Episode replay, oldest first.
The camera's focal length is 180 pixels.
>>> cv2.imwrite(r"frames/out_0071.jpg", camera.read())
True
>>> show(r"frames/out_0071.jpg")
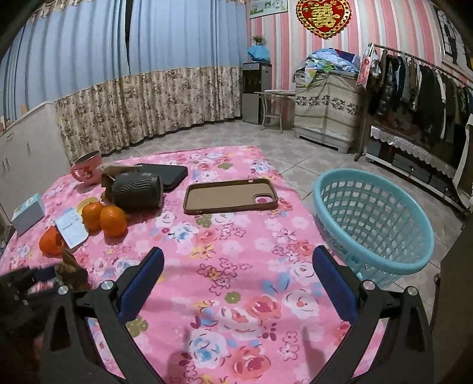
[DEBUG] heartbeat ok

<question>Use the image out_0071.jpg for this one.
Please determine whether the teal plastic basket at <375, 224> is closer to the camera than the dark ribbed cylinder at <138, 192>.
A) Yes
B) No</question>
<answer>B</answer>
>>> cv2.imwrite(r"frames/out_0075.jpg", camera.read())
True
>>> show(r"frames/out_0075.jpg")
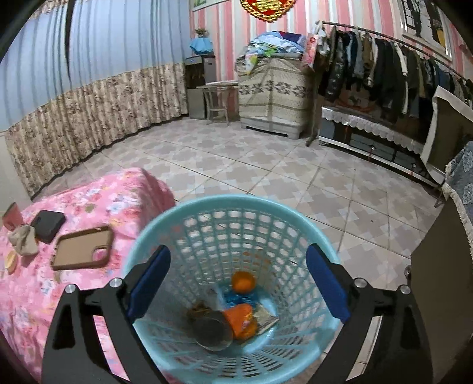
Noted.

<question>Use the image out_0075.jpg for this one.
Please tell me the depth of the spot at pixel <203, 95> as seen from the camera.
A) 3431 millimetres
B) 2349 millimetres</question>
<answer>B</answer>
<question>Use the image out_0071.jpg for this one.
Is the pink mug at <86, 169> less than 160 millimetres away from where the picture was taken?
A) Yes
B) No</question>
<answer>B</answer>
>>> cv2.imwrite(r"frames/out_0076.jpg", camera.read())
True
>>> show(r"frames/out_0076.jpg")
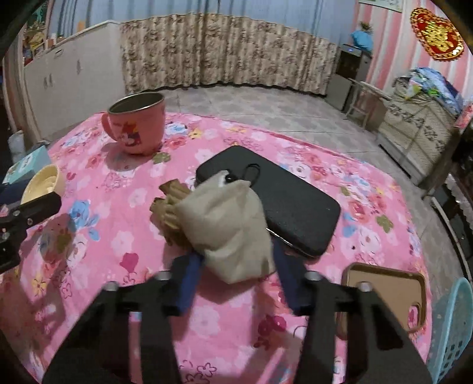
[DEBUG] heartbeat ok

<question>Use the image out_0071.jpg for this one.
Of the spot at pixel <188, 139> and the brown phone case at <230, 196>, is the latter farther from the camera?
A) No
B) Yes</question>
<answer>A</answer>
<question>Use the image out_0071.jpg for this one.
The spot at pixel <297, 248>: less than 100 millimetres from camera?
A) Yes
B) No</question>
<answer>B</answer>
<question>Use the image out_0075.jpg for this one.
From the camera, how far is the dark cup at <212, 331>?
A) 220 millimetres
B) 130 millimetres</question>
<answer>A</answer>
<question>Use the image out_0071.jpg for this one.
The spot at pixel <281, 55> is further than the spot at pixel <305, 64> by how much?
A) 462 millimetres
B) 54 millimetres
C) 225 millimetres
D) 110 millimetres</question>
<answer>A</answer>
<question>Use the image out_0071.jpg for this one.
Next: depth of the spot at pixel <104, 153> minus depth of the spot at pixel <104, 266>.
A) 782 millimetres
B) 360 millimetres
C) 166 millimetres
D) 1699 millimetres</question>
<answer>D</answer>
